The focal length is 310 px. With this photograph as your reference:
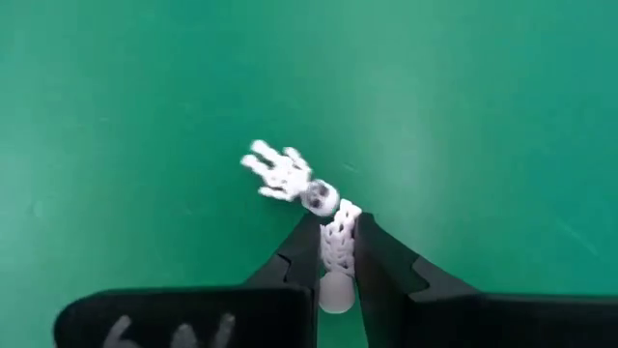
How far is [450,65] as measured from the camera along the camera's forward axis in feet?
0.368

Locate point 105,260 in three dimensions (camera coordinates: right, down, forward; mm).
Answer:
(-70, 29, 105)

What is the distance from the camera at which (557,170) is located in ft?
0.353

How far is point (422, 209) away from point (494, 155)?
32mm

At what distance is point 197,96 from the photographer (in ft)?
0.365

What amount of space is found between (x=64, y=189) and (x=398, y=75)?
12.4 cm

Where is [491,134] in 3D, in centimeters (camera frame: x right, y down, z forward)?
(6.3, -1.4, 10.9)

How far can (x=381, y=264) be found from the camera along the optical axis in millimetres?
75

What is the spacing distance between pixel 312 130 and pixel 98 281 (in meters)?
0.089

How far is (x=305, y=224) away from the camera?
9.6 cm

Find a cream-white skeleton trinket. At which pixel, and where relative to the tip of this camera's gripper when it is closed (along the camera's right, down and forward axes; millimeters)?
[339, 242], offset (-2, 2, -12)

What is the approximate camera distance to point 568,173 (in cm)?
10.8

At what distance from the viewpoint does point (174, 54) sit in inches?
4.44

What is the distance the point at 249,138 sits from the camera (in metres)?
0.110

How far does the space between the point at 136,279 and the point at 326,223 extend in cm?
6.7
